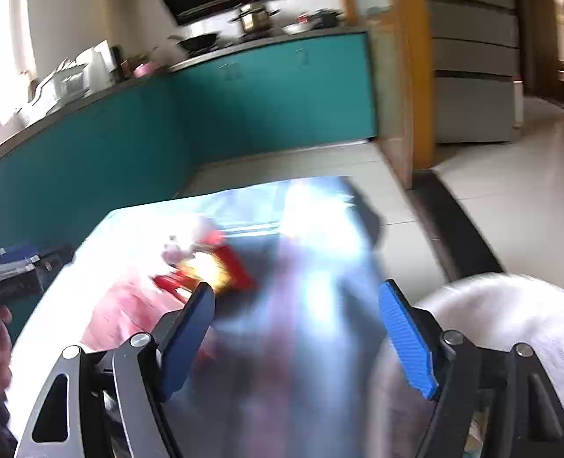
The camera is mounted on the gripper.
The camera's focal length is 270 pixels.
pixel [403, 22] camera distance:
73 cm
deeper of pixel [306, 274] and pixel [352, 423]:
pixel [306, 274]
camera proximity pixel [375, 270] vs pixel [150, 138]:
pixel [375, 270]
